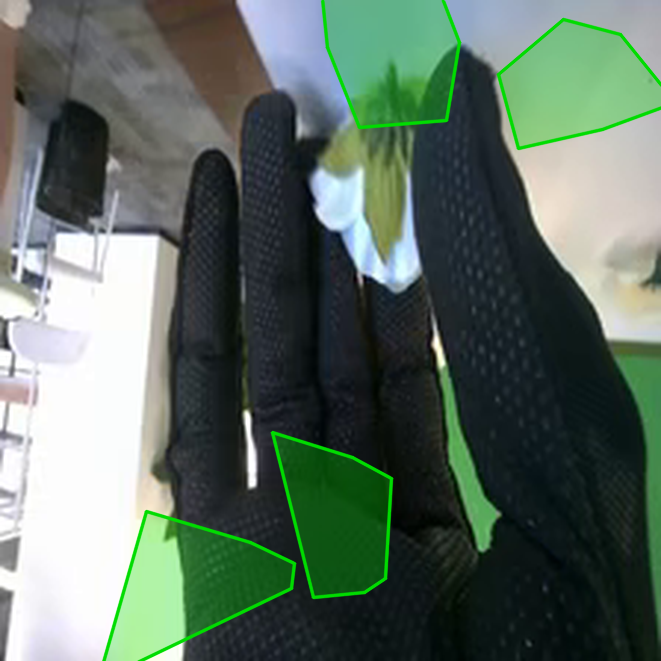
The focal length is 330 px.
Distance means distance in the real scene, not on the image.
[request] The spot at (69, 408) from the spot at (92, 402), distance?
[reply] 0.23 m
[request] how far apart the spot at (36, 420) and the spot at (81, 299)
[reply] 0.86 m
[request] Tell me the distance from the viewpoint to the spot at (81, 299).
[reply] 2.56 m
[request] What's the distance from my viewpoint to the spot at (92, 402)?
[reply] 2.76 m
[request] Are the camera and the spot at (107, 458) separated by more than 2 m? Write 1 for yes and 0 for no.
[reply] 1
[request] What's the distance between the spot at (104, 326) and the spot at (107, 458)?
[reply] 0.64 m
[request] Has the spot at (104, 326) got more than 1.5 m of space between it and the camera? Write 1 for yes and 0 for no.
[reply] 1
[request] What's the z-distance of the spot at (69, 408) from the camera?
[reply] 2.79 m
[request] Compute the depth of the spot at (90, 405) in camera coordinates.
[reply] 2.76 m
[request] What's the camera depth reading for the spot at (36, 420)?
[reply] 2.83 m
